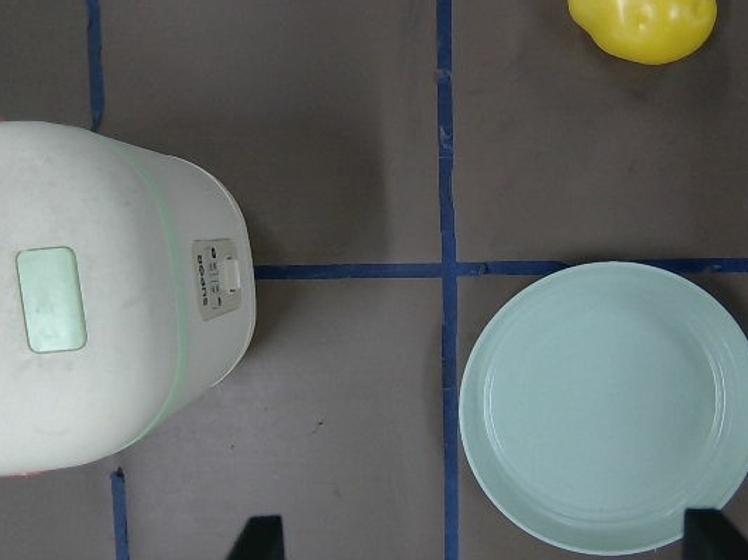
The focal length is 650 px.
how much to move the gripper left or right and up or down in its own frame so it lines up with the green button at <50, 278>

Go 17.7 centimeters to the left and 5.2 centimeters up.

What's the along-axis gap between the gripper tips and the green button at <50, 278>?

12.7 centimeters or so.

